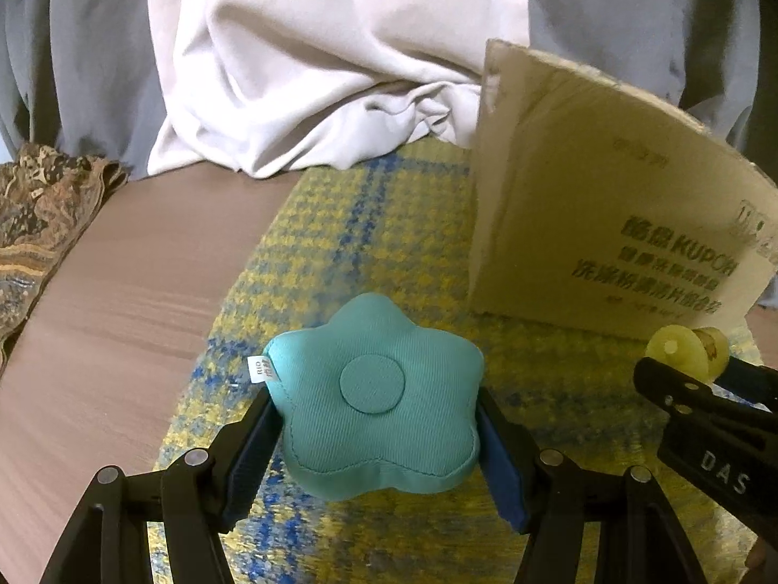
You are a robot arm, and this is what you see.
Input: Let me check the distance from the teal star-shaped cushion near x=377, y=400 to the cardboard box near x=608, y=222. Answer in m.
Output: 0.136 metres
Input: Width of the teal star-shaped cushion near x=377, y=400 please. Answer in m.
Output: 0.066 metres
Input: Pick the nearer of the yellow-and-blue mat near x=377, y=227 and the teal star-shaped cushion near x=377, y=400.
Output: the teal star-shaped cushion
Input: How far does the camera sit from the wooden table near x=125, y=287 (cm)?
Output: 23.4 centimetres
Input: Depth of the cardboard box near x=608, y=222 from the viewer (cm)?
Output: 12.8 centimetres
